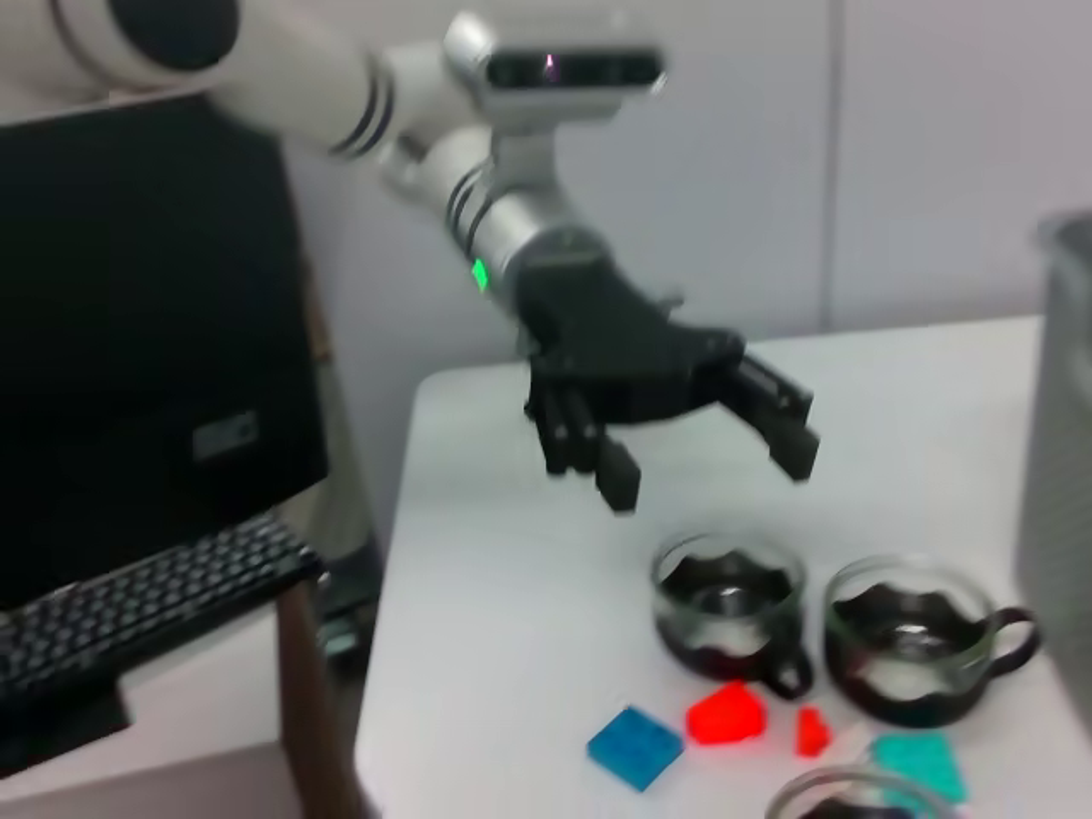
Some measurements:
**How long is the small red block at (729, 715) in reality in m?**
Approx. 0.037 metres.

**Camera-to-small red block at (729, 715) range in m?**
Approx. 0.476 metres.

